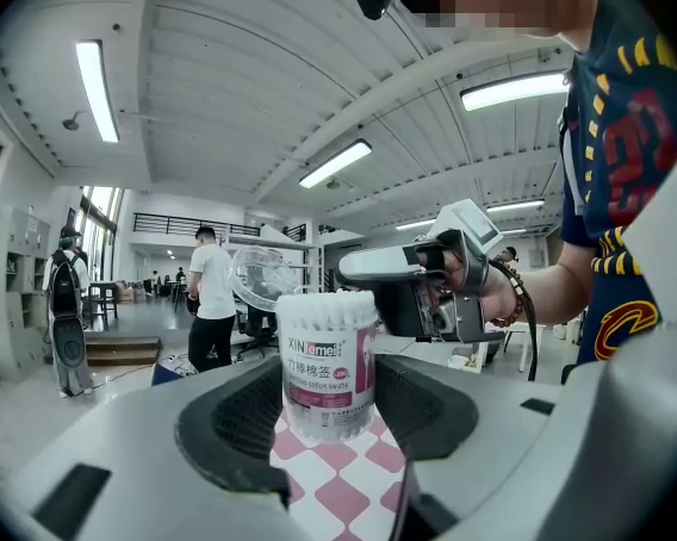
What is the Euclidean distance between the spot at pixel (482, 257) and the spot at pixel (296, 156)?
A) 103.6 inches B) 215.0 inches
A
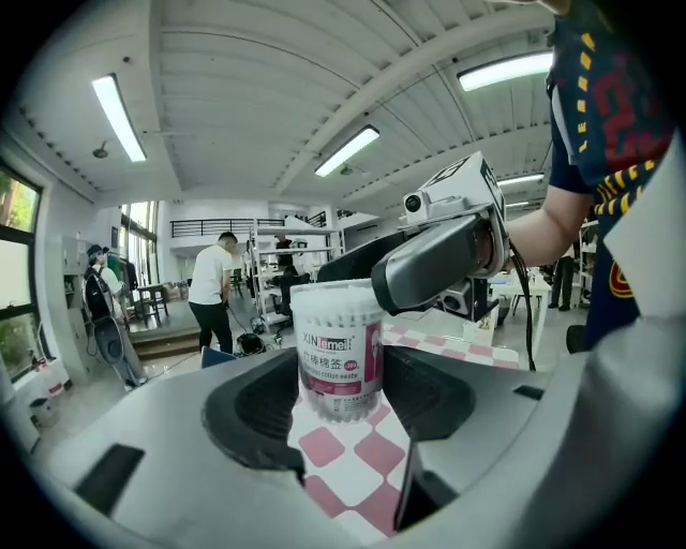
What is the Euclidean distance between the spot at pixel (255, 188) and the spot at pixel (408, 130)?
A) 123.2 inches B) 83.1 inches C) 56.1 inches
A
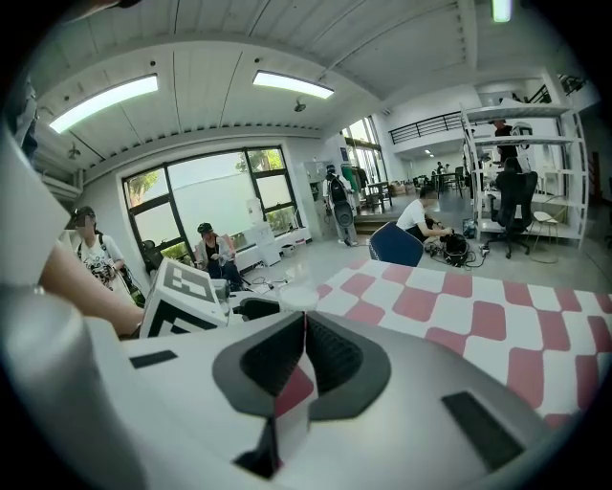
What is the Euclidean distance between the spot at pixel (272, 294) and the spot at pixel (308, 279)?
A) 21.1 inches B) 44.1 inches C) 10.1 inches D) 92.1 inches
A
